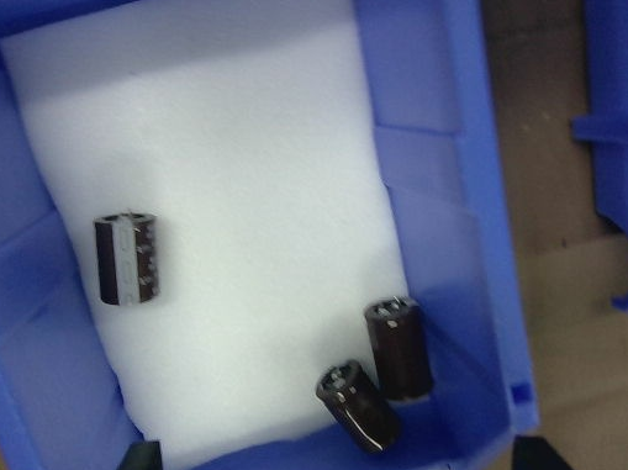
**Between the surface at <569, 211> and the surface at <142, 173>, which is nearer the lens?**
the surface at <142, 173>

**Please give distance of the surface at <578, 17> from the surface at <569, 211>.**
about 4.7 inches

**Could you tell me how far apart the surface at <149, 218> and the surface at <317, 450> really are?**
about 6.6 inches

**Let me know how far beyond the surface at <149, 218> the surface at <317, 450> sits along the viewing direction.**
about 1.8 inches

